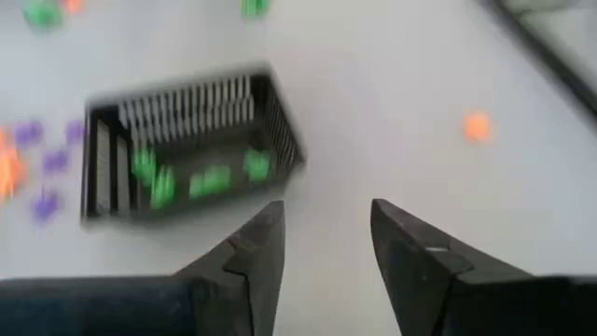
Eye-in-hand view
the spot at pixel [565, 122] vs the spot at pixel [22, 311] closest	The spot at pixel [22, 311]
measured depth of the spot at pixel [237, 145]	28.9 centimetres
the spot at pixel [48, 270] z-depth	22.8 centimetres
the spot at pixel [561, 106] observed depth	32.4 centimetres
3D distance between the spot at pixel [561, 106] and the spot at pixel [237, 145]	34.6 centimetres
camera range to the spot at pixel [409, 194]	26.8 centimetres
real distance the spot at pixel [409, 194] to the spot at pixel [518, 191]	9.9 centimetres
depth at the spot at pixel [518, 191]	26.9 centimetres
